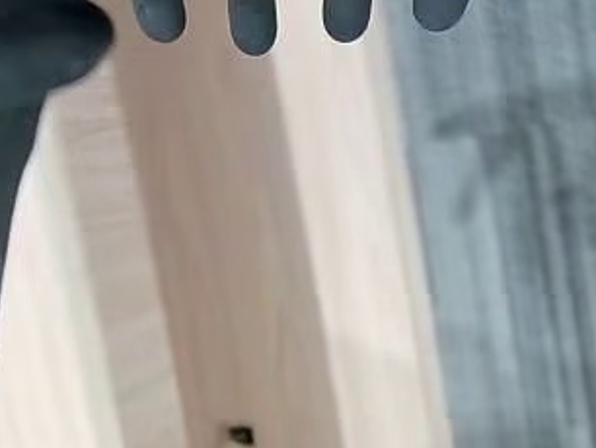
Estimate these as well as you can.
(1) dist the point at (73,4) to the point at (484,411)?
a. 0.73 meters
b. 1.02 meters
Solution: a
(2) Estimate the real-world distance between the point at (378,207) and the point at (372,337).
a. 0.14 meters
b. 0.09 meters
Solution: a
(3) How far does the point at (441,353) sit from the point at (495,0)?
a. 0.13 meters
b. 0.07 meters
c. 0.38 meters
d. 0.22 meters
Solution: c
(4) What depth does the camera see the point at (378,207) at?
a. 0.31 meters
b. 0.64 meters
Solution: b
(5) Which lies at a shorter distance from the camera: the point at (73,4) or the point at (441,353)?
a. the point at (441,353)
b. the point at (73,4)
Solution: b
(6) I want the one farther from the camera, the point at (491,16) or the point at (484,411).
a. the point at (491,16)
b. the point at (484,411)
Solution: b
